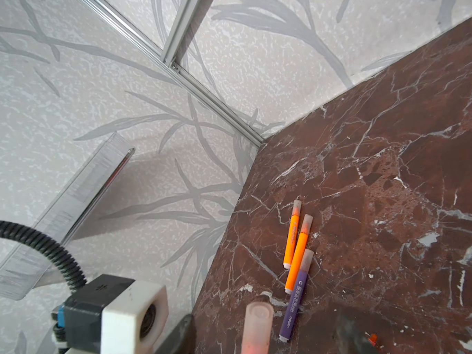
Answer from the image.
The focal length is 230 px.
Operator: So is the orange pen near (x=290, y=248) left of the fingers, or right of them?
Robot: right
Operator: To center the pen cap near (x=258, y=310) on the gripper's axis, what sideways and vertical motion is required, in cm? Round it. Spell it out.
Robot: left by zero centimetres; up by one centimetre
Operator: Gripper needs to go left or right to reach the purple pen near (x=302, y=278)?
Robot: right
